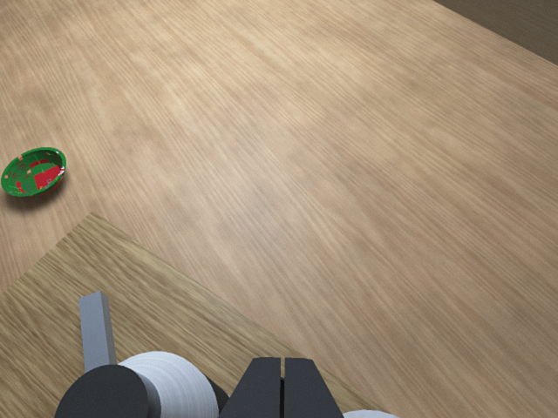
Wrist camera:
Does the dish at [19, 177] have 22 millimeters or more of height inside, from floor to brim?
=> no
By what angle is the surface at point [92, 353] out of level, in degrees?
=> 0 degrees
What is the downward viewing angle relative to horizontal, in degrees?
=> 57 degrees
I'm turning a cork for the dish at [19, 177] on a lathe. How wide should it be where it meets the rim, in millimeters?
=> 49 millimeters
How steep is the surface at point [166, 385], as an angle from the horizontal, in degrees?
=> 59 degrees
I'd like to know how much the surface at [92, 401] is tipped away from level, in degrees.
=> 0 degrees
